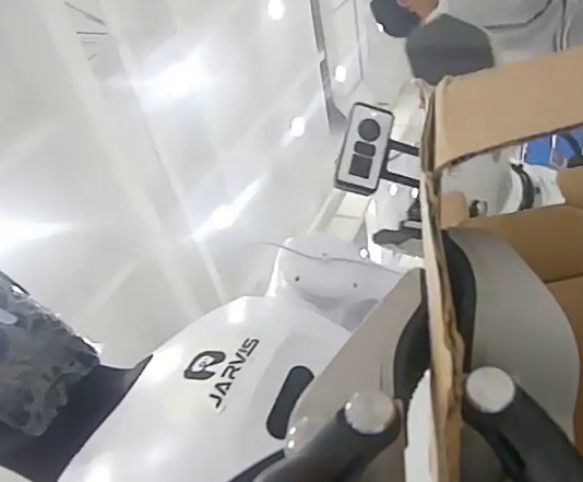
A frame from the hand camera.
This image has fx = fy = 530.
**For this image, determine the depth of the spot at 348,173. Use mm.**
Around 398 millimetres.

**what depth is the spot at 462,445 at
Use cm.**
It's about 8.1 centimetres away.

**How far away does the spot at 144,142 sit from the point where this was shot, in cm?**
It's roughly 444.1 centimetres from the lens.

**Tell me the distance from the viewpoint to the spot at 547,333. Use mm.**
Looks like 91 millimetres.

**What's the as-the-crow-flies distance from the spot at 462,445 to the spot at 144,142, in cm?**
I get 457.5 centimetres.

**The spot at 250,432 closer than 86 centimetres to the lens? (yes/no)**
yes

